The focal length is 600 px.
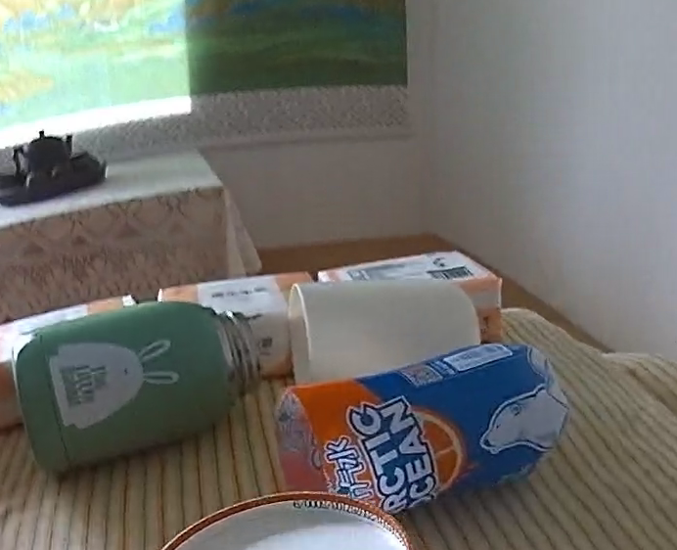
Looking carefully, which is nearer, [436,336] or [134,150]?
[436,336]

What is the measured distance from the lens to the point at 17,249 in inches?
36.39

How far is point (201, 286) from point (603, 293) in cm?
98.5

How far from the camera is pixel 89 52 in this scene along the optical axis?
1474 mm

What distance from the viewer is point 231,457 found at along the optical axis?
29.7 centimetres

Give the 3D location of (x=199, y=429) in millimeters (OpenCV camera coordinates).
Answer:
(-73, 79, 300)

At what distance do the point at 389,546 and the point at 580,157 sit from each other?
1246mm

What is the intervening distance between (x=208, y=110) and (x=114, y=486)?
1487 mm

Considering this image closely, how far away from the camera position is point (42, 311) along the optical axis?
96.1cm

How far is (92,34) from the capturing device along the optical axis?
4.787 feet

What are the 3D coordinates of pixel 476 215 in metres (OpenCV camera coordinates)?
(0.380, -0.175, 1.645)

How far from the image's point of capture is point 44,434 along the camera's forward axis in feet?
0.822

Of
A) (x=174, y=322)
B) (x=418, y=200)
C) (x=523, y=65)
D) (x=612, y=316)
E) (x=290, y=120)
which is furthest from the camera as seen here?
(x=418, y=200)

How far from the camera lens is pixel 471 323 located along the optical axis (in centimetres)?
32.7

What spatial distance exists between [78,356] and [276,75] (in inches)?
59.43

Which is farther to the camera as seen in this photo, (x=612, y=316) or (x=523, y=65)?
(x=523, y=65)

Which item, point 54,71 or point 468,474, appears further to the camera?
point 54,71

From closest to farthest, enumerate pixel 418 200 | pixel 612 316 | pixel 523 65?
pixel 612 316
pixel 523 65
pixel 418 200

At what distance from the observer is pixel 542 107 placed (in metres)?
1.294

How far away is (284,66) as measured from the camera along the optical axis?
5.384ft

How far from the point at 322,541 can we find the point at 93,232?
0.952 meters

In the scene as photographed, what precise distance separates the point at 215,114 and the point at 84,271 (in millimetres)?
804

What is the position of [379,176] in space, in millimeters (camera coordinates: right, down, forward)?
(123, -303, 1822)
